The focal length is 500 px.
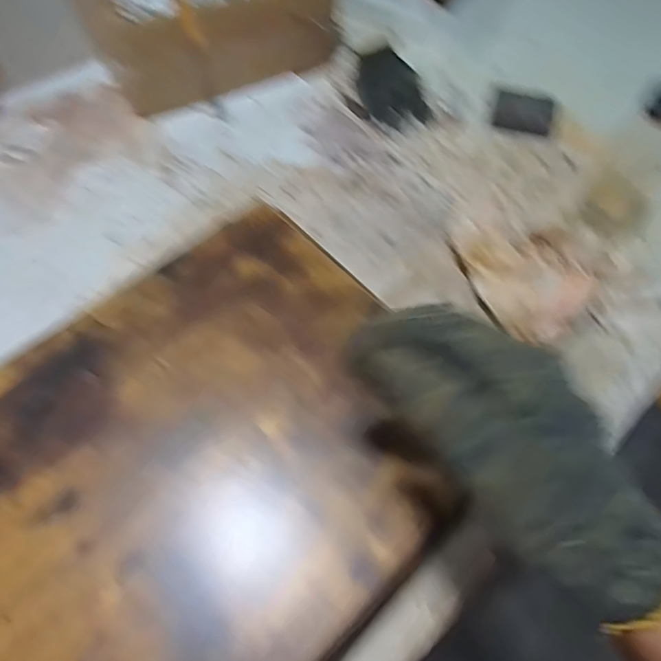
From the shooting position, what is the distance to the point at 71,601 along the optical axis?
280 mm

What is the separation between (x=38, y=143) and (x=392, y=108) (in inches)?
18.98

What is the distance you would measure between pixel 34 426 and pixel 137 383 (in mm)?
69

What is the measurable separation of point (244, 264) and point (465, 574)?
0.32 m

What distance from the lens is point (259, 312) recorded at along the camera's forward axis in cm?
37.1

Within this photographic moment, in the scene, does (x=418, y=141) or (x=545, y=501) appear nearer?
(x=545, y=501)

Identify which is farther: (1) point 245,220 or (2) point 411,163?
(2) point 411,163

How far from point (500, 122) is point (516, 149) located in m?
0.05

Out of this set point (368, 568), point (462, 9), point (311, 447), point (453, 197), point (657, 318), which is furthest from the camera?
point (462, 9)

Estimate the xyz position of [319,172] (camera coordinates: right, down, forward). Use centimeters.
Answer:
(-1.5, -20.5, 64.6)

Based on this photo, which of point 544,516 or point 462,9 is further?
point 462,9

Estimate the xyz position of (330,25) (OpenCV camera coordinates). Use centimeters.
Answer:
(-0.1, -45.6, 74.2)

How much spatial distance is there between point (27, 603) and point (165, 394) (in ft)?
0.45

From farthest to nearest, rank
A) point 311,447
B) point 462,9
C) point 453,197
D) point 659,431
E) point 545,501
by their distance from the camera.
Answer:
1. point 659,431
2. point 462,9
3. point 453,197
4. point 311,447
5. point 545,501

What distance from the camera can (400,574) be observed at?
0.30 m

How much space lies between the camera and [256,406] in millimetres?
339

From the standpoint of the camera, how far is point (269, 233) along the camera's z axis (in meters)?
0.41

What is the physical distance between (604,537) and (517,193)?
0.57 metres

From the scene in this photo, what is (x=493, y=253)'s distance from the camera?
542mm

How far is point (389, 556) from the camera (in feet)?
0.97

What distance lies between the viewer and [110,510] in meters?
0.30

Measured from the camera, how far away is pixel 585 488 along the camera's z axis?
0.563 feet

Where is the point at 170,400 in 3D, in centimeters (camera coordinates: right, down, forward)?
(-10.8, 4.7, 33.6)
